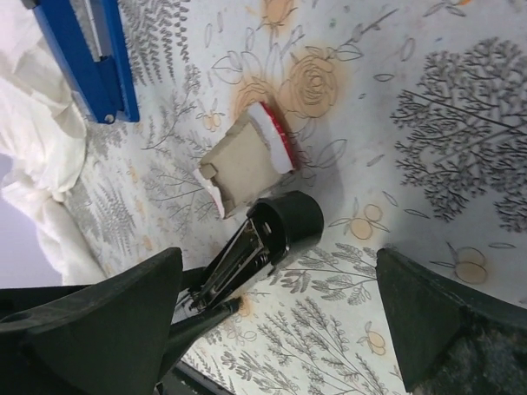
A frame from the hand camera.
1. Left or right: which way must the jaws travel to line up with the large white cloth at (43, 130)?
left
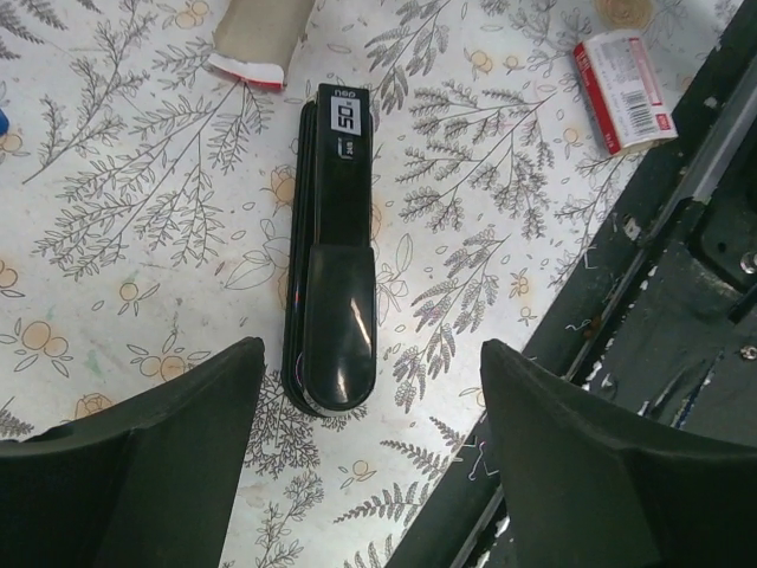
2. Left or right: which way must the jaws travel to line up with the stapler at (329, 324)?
left
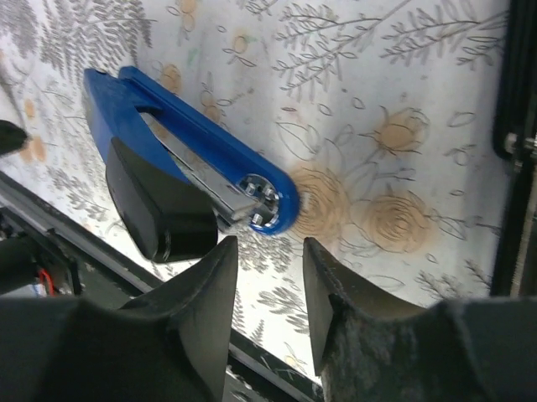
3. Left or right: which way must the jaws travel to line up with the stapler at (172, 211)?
left
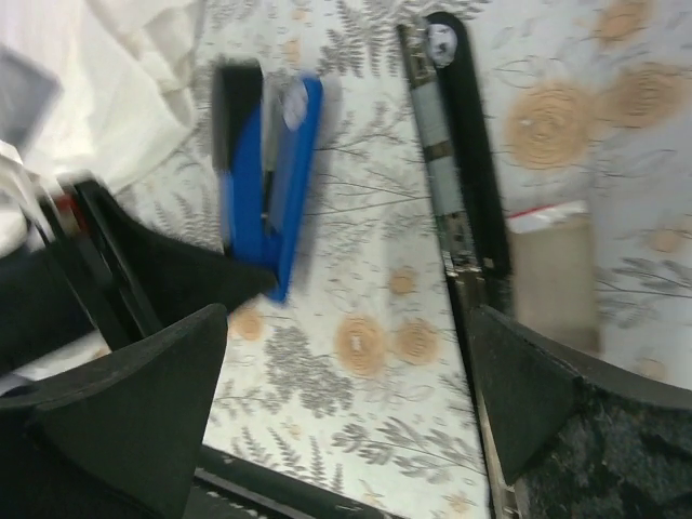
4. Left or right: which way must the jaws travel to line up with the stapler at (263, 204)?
left
